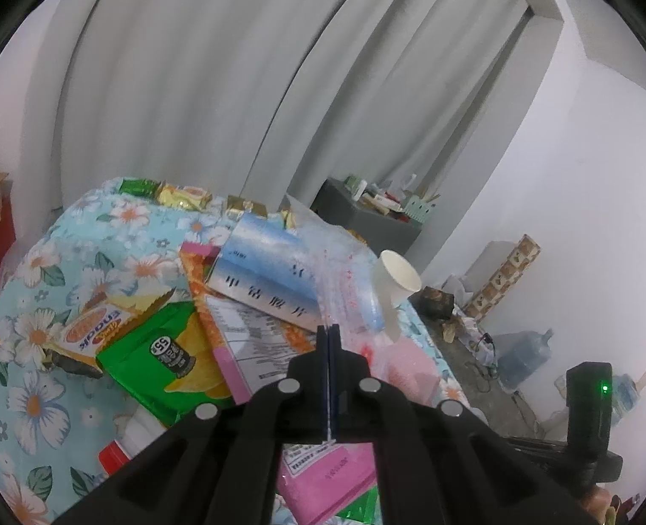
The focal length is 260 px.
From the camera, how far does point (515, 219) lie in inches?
59.95

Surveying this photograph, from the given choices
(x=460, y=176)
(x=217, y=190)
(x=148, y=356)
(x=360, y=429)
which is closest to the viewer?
(x=360, y=429)

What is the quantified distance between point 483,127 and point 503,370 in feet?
5.107

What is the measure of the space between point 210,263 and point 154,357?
9.0 cm

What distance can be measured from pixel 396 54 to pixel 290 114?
1.811 ft

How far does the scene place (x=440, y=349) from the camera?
4.293 ft

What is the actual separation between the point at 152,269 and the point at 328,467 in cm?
26.9

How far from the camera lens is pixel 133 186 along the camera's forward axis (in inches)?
14.35

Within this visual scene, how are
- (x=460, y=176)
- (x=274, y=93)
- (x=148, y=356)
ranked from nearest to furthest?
(x=148, y=356) → (x=274, y=93) → (x=460, y=176)

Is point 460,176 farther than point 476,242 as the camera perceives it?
No

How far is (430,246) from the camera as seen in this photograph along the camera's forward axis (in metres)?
1.531

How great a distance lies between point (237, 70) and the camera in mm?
721

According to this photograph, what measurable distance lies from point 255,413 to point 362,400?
1.31 inches

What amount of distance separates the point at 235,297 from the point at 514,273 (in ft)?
5.808

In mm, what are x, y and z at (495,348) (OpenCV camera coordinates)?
(1138, 556, 1389)

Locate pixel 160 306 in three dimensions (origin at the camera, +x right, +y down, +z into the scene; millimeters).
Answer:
(-114, 30, 156)

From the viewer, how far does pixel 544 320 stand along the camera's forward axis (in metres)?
1.252

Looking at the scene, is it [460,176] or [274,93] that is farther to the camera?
[460,176]

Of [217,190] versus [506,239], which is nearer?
[217,190]

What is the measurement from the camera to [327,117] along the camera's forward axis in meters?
1.027

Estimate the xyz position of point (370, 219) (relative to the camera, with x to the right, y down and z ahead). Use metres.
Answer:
(0.224, -0.203, 1.222)

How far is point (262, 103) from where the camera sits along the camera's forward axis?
0.854 m

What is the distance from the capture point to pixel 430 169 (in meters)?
1.536
